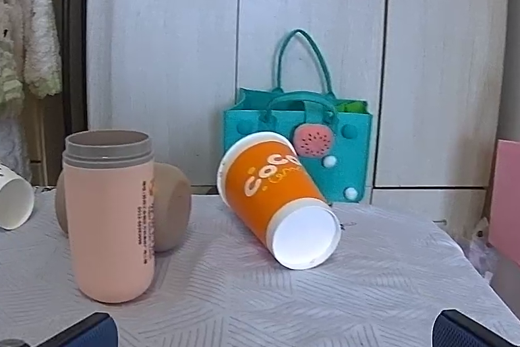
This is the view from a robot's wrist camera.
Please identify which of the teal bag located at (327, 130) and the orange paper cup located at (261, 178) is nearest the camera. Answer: the orange paper cup
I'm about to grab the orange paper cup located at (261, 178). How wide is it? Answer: approximately 7.1 cm
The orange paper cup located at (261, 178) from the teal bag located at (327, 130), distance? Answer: approximately 55.0 cm
